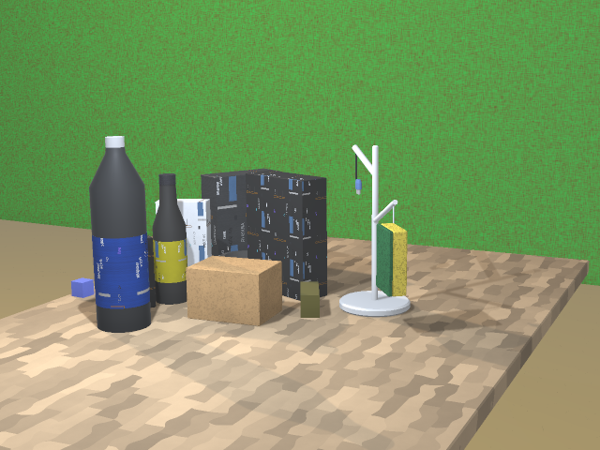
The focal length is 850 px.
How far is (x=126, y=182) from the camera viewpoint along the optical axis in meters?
1.338

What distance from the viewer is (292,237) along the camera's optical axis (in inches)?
60.45

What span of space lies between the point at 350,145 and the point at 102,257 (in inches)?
139.98

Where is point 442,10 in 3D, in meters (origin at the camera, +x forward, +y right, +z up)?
(4.432, 0.743, 1.113)

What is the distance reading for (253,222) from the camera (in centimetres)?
161.3

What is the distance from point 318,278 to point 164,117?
4046mm

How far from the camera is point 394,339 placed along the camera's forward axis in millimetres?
1322

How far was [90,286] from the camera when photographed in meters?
1.592

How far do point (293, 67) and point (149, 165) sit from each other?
1249mm

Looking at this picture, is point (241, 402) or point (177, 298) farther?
point (177, 298)

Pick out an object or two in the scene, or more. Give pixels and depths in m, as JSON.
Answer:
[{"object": "bottle", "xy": [170, 246], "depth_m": 1.509}, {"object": "box", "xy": [289, 226], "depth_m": 1.537}]

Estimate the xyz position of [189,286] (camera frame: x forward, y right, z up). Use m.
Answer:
(1.433, -0.185, -0.103)

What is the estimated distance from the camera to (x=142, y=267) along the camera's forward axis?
137.7 cm

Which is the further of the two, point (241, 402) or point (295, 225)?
point (295, 225)

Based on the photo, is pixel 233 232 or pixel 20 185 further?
pixel 20 185

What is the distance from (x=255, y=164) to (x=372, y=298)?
12.185 feet

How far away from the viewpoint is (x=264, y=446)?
37.82 inches

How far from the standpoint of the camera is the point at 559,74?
420.4 centimetres
